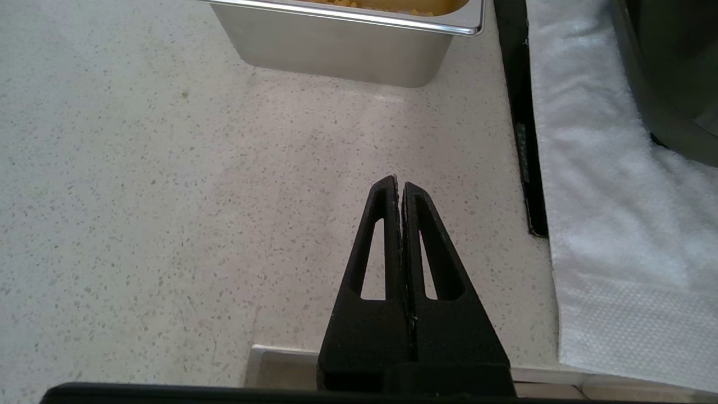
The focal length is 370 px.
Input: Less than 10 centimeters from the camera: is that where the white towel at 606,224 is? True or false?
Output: False
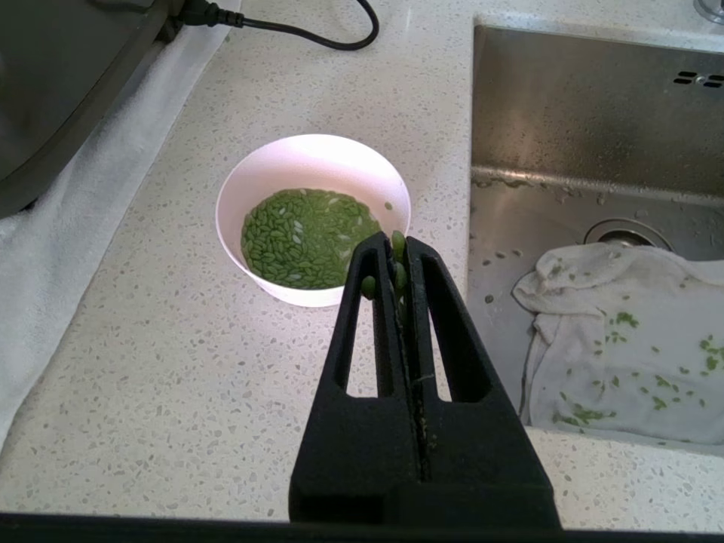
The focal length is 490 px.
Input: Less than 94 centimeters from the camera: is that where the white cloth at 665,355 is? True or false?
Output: True
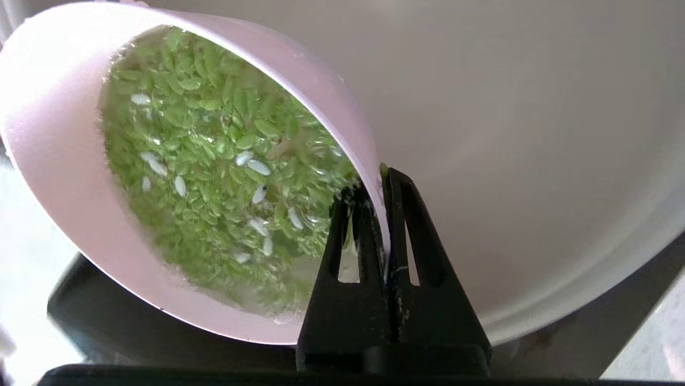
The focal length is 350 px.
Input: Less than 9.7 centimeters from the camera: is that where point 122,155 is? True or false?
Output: False
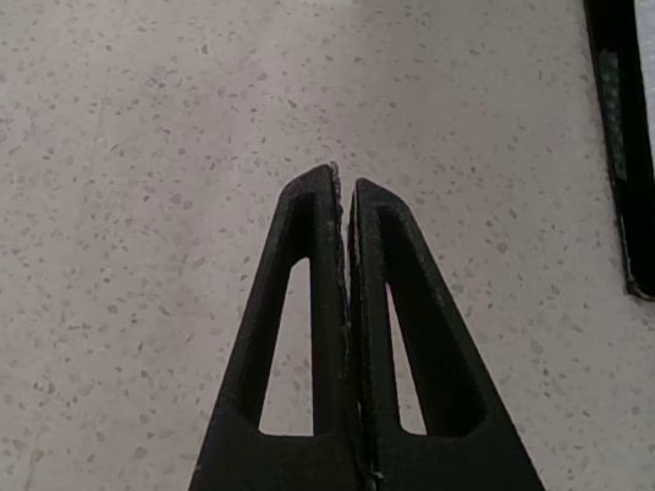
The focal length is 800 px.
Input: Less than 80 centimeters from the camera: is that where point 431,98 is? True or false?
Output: True
